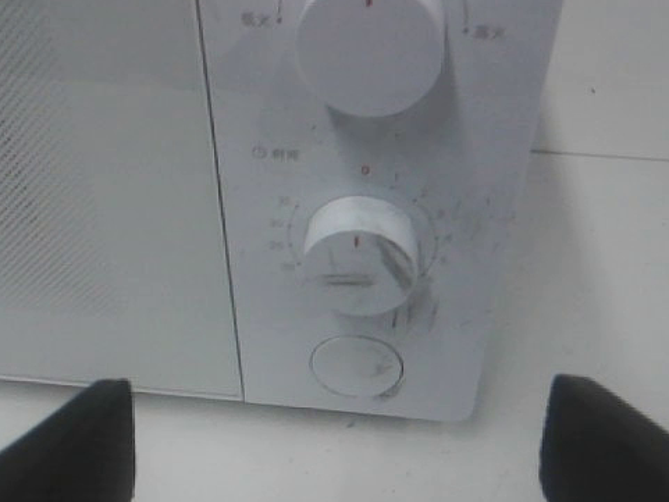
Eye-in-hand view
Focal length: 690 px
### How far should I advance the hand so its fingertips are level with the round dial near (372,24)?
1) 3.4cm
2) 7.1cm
2

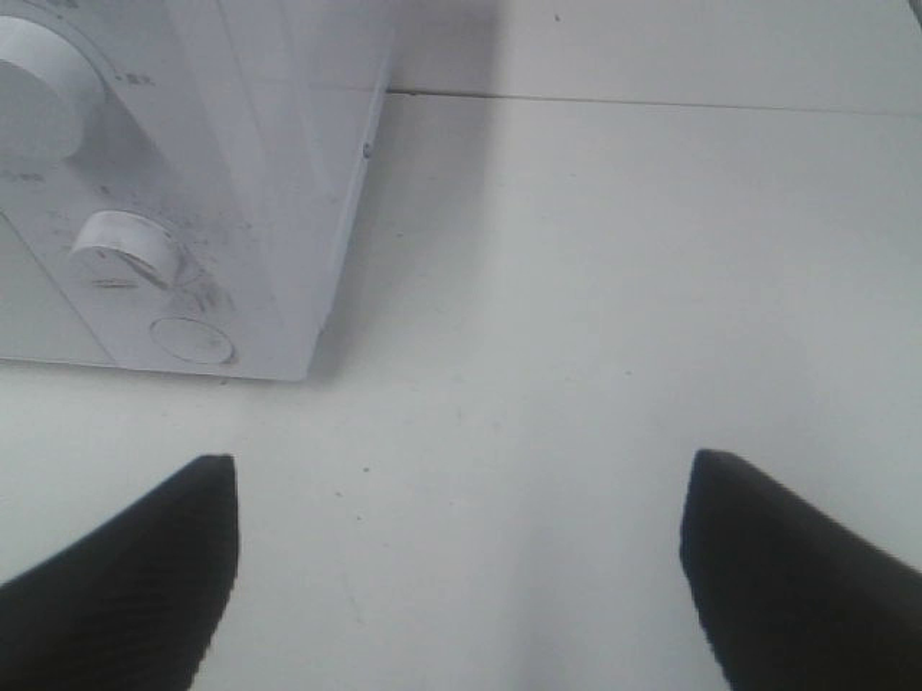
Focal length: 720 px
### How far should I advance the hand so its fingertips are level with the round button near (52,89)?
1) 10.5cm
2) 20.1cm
1

